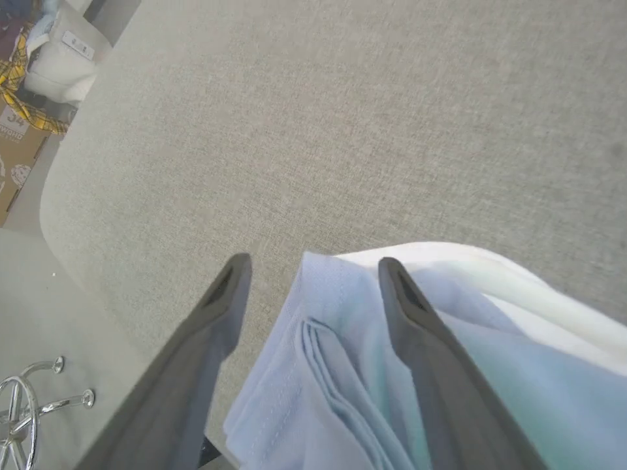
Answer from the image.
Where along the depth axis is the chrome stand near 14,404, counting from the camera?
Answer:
31.4 inches
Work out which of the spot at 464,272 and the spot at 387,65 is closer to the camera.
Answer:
the spot at 464,272
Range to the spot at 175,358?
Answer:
2.6 inches
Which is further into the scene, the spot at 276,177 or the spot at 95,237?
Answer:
the spot at 95,237
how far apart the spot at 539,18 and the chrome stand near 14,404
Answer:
49.1 inches
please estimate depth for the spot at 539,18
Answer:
6.4 inches
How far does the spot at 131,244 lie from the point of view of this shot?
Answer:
10.8 inches
